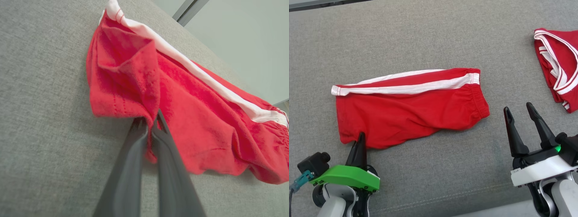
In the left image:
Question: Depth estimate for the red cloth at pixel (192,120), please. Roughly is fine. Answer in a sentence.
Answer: The red cloth at pixel (192,120) lies at roughly 13cm from the camera.

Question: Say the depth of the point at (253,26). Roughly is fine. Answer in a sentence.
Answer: The distance between the camera and the point at (253,26) comes out to 68cm.

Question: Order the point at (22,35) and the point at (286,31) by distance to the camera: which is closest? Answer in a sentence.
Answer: Comparing how far the point at (22,35) and the point at (286,31) are from the camera, the nearer is the point at (22,35).

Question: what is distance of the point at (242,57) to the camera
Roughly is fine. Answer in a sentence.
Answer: The camera sees the point at (242,57) at a depth of 83cm.

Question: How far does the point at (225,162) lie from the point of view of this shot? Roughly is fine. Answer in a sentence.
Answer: Seen from the camera, the point at (225,162) lies at a depth of 15cm.

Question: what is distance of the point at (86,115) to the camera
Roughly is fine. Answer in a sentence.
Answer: In this image, the depth of the point at (86,115) is roughly 11cm.

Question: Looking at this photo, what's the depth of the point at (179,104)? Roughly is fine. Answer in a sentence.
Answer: As far as I can tell, the point at (179,104) is 13cm from the camera.

